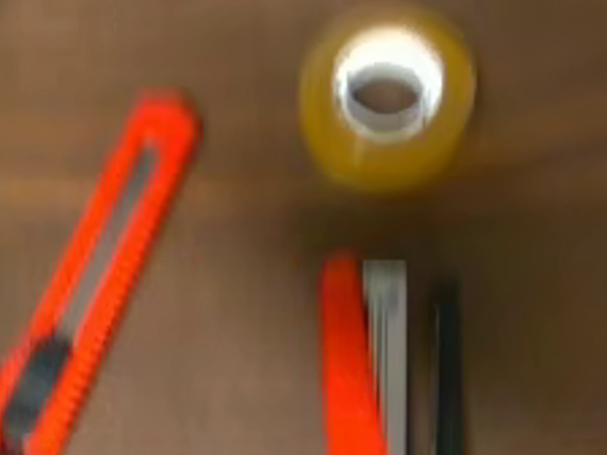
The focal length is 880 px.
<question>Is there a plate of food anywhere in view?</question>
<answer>No, there isn't.</answer>
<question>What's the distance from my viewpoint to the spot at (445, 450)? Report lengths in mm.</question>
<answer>271mm</answer>
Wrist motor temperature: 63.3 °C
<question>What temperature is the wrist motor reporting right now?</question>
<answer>The wrist motor is reporting 63.3 °C.</answer>
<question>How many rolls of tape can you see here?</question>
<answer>Just one.</answer>
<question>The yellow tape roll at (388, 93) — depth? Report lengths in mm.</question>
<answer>310mm</answer>
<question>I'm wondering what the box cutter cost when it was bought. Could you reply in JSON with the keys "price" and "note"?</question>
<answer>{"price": null, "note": "The photo can't show what it cost."}</answer>
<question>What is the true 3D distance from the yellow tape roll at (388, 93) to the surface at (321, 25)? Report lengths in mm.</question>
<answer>37mm</answer>
